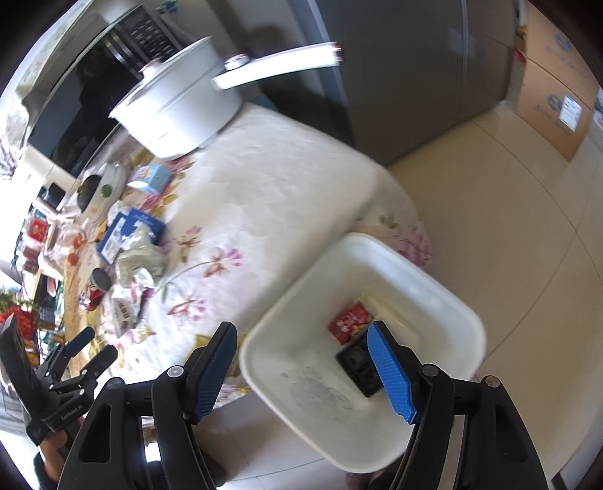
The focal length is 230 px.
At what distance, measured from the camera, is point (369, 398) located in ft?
1.289

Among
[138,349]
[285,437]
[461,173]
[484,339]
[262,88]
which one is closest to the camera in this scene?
[484,339]

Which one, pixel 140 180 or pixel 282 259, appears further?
pixel 140 180

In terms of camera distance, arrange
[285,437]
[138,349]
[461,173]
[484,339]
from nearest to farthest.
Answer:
[484,339] < [138,349] < [285,437] < [461,173]

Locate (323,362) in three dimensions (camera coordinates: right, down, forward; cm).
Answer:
(3.9, 19.2, 42.7)

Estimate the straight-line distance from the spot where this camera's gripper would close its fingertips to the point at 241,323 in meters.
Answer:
0.121

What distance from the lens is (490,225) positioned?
1.413 ft

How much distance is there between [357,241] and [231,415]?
0.529 m

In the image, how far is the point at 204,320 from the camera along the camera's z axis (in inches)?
8.90

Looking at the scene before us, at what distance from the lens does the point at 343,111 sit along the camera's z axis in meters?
0.361

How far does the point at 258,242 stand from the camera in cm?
23.9

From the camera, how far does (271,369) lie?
0.941 feet

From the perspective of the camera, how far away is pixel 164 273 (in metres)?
0.274

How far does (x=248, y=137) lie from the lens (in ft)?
1.051

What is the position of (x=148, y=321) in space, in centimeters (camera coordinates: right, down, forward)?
(-20.8, 7.6, 25.6)

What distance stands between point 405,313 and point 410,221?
18.1 centimetres

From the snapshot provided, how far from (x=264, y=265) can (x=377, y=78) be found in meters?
0.385

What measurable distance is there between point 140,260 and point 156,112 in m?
0.236

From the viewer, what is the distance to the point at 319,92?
375mm

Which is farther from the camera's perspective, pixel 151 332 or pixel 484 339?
pixel 151 332

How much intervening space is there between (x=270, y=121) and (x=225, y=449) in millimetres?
761

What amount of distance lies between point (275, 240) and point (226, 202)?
9.9cm

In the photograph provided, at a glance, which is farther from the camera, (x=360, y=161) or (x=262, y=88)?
(x=262, y=88)

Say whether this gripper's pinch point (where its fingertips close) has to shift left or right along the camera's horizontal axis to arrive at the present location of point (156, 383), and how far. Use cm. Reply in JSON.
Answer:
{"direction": "left", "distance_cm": 5.2}

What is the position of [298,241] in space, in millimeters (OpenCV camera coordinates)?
(-5, -23, 224)

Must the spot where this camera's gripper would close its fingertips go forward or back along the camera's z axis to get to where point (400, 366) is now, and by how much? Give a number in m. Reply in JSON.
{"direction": "back", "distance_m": 0.054}

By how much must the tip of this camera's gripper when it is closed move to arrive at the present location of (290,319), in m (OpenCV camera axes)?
(-0.017, 0.034, 0.168)
